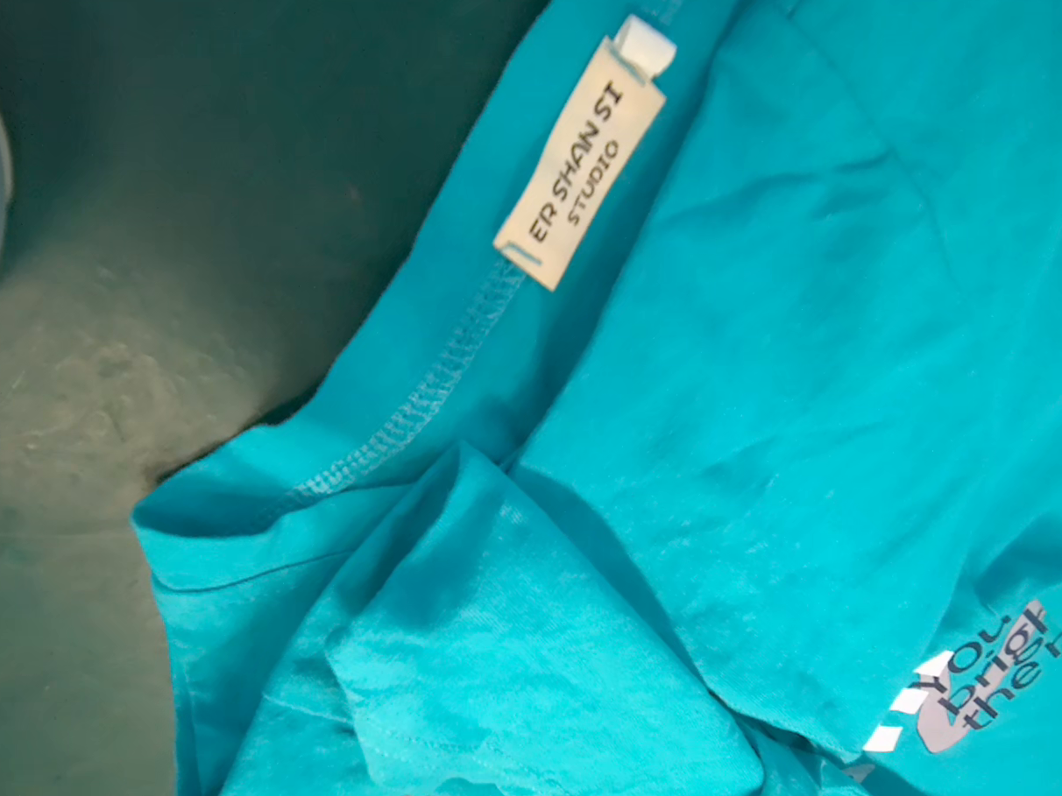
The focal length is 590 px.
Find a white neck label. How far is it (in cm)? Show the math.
Position in the image: (585, 165)
Edges: (553, 130), (621, 170)
Span in the image = sqrt((621 - 553)^2 + (170 - 130)^2) = 79 px
Real span: about 1.6 cm
Depth = focal length * real span / span in the image = 590 * 1.6 / 79 = 11.9 cm
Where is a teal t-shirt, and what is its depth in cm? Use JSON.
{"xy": [835, 375], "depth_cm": 14.0}
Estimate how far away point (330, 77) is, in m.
0.10
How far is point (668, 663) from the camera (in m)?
0.14
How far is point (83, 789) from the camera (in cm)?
15.5
